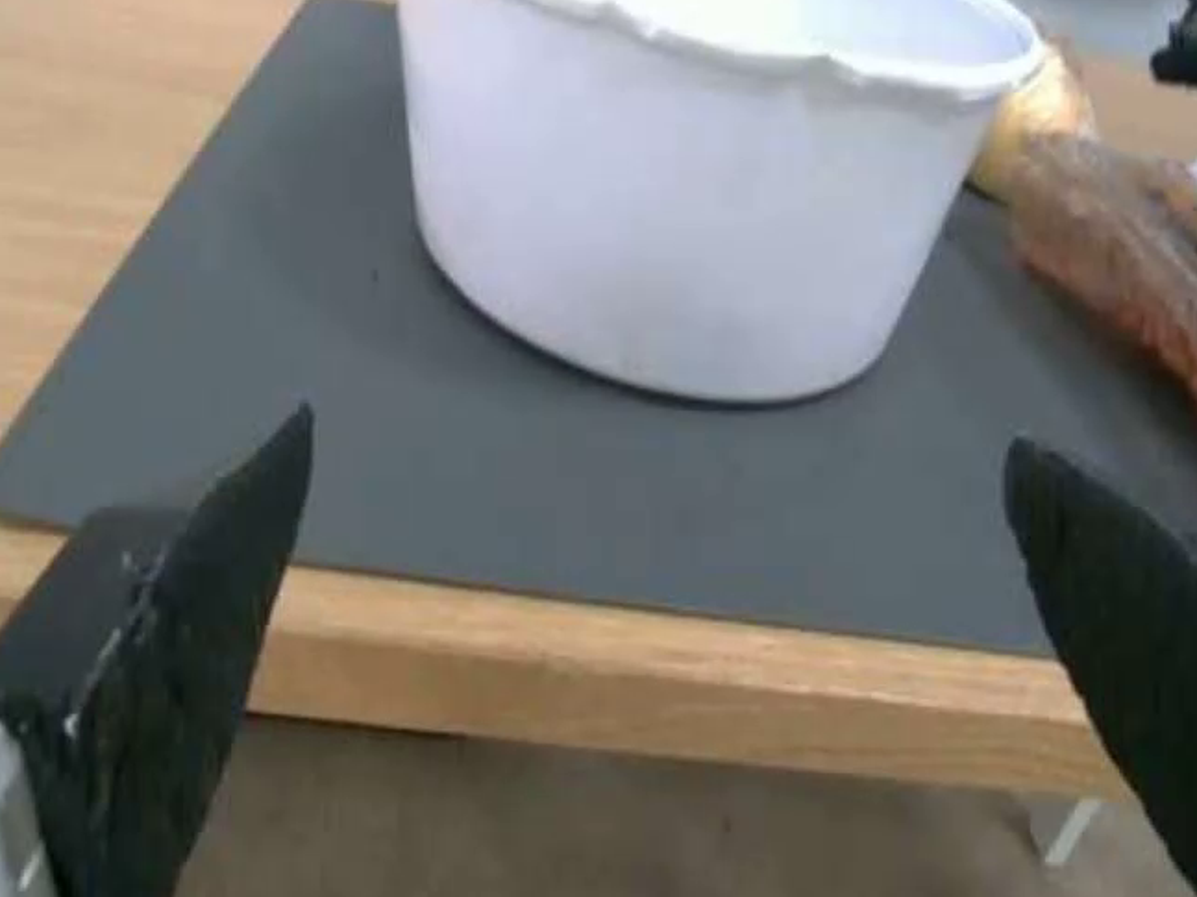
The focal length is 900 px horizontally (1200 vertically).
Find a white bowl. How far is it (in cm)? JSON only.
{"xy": [700, 104], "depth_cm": 23.9}
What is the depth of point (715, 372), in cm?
28.9
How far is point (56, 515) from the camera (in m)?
0.22
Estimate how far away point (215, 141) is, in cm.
37.2
